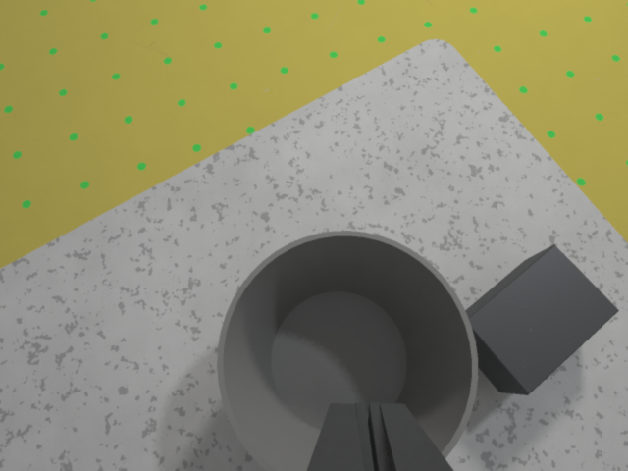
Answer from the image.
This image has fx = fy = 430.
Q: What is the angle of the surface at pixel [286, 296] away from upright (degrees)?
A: ~14°
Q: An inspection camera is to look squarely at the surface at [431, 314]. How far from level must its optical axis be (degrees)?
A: ~12°
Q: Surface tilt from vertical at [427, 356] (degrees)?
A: ~13°
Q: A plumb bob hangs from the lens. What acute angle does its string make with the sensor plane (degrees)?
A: ~72°
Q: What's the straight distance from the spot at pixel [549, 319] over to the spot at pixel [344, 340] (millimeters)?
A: ~109mm
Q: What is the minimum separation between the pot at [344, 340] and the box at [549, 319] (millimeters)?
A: ~16mm
